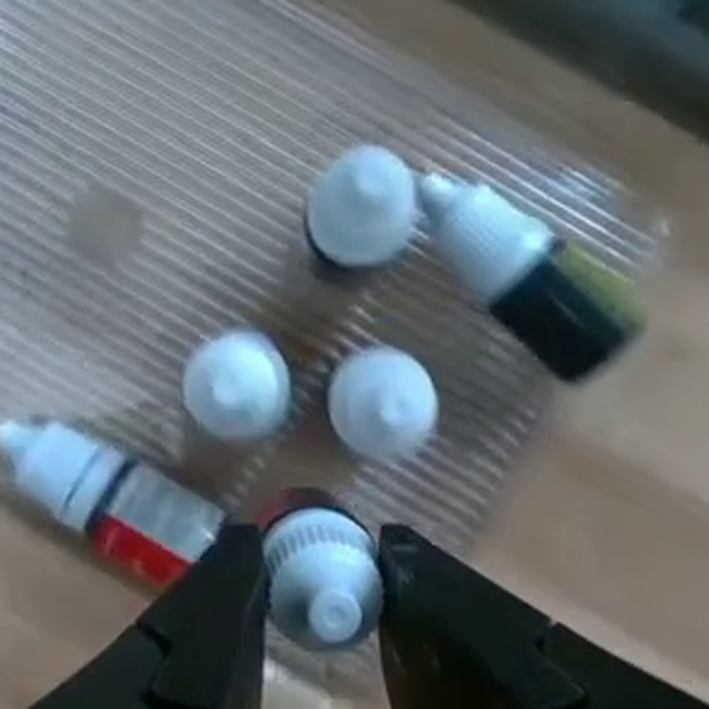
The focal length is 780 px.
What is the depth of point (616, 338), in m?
0.13
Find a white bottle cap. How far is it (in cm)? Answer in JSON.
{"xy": [235, 370], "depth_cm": 13.7}
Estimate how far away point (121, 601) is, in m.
0.17
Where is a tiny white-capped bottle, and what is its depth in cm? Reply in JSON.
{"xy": [558, 297], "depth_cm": 13.1}
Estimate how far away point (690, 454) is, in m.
0.16
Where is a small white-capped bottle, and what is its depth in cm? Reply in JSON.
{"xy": [365, 211], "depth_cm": 13.5}
